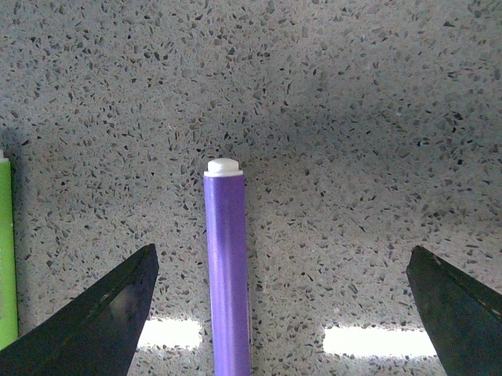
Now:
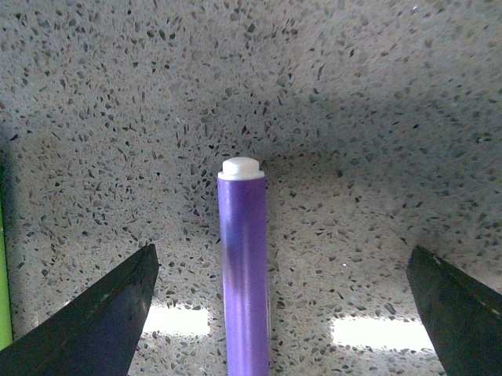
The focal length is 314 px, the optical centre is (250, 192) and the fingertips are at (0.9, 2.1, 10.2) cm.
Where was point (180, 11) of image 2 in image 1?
[172, 36]
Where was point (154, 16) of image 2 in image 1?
[150, 40]
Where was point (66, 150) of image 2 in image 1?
[71, 154]
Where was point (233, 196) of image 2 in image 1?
[216, 190]
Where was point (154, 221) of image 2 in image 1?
[149, 215]
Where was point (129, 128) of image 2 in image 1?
[128, 134]
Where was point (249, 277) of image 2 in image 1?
[230, 264]
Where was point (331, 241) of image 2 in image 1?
[301, 230]
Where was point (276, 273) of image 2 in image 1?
[255, 259]
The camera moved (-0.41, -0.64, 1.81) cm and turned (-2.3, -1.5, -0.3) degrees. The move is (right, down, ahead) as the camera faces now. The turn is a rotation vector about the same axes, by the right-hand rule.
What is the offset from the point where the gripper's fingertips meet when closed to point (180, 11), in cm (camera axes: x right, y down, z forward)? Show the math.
Match in image 1: (172, 36)
Lens distortion: small
Corrected for the turn = (172, 36) rotated by (2.3, 1.5, 0.3) degrees = (180, 21)
Shift in y = 21 - 11 = 10 px
Pixels from centre = 21 - 192 = -171 px
Depth = (focal length · move down - pixels from centre · move ahead) / shift = (314 · (-0.64) - (-171) · 1.81) / 10 = (-200.96 - (-309.51)) / 10 = 108.55 / 10 = 10.9 cm
Right of the camera = (x - centre x) · depth / focal length = (180 - 250) · 10.9 / 314 = -2.4 cm
Down from the camera = (y - centre y) · depth / focal length = (11 - 192) · 10.9 / 314 = -6.3 cm
From the fingertips = (right, down, depth) - fingertips = (-2.4, -6.3, 10.9) - (0.9, 2.1, 10.2) = (-3.3, -8.4, 0.7) cm
Between the fingers? no
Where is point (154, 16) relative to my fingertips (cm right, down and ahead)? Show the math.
Match in image 1: (150, 40)
Lens distortion: small
Corrected for the turn = (150, 40) rotated by (2.3, 1.5, 0.3) degrees = (158, 25)
Shift in y = 25 - 16 = 9 px, too small to triangulate
Estimated depth ≈ 10.3 cm
Right of the camera = (x - centre x) · depth / focal length = (154 - 250) · 10.3 / 314 = -3.1 cm
Down from the camera = (y - centre y) · depth / focal length = (16 - 192) · 10.3 / 314 = -5.8 cm
From the fingertips = (right, down, depth) - fingertips = (-3.1, -5.8, 10.3) - (0.9, 2.1, 10.2) = (-4.0, -7.9, 0.1) cm
Between the fingers? no
